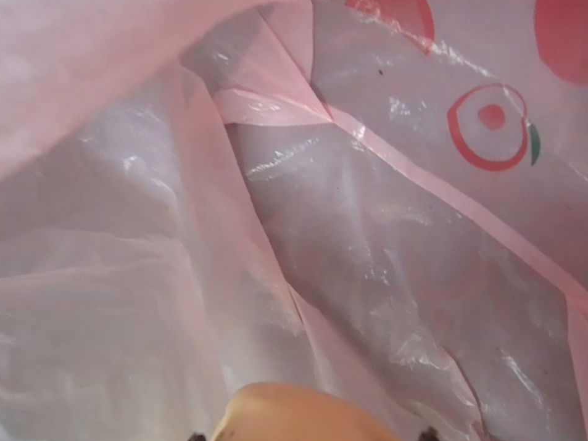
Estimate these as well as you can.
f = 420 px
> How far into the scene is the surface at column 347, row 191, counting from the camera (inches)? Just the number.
10.0
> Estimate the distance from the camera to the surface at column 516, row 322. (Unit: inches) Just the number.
8.8
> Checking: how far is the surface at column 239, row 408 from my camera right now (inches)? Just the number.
3.8
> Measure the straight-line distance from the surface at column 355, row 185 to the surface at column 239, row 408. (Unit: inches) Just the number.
6.9
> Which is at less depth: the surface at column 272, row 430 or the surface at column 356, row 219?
surface at column 272, row 430
